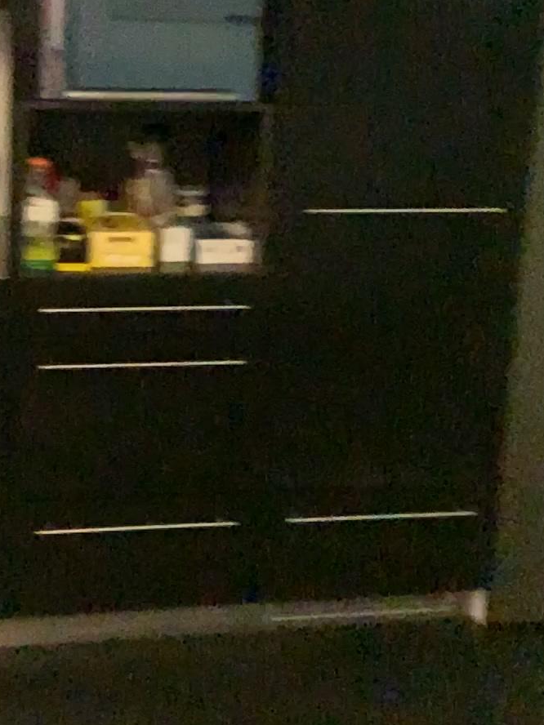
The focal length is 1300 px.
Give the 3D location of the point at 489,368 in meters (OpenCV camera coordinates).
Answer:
(0.50, 0.01, 3.08)

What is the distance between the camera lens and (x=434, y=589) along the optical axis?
10.6 feet

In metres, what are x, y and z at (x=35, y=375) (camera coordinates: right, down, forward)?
(-0.51, 0.03, 2.77)

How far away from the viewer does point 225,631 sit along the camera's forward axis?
3.10 metres

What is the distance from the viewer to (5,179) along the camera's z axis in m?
2.66

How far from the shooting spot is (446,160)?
2.88m

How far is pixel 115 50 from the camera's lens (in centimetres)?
259

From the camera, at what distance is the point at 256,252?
9.30 ft

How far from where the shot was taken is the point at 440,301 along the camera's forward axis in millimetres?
2989

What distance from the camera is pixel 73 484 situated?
9.44 ft

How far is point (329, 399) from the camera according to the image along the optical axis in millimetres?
2987
